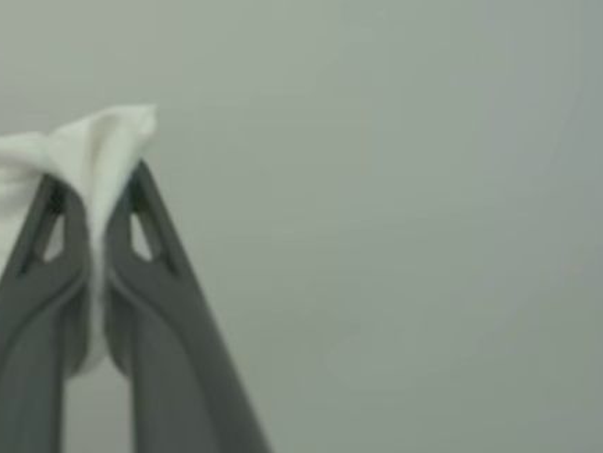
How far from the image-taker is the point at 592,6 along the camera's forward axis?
0.985 feet

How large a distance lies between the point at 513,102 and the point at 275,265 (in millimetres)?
115

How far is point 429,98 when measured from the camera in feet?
0.94

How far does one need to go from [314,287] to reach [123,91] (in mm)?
124

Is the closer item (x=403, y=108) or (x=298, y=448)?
(x=403, y=108)

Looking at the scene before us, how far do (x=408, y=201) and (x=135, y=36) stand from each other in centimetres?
13.4

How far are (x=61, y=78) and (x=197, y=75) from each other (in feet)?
0.17

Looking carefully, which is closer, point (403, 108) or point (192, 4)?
point (192, 4)

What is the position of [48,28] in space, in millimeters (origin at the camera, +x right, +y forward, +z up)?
(-90, 232, 72)

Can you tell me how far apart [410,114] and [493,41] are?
0.04 metres

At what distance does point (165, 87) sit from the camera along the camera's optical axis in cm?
25.6

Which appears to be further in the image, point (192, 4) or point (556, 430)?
point (556, 430)

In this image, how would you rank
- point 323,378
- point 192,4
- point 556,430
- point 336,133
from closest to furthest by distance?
point 192,4 → point 336,133 → point 323,378 → point 556,430

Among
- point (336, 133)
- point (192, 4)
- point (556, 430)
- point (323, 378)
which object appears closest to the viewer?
point (192, 4)

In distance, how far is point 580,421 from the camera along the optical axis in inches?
15.94

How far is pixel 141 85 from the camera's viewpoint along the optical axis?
253mm

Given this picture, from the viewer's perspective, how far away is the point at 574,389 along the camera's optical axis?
1.283 ft

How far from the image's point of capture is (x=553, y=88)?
1.003 ft

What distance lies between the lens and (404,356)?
1.153 feet

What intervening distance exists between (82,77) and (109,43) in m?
0.02

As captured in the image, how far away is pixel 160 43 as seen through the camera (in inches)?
9.72

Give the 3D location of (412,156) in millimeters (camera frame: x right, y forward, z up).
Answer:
(43, 299, 29)

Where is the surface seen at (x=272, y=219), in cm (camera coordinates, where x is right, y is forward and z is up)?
(-1.2, 29.5, 0.3)
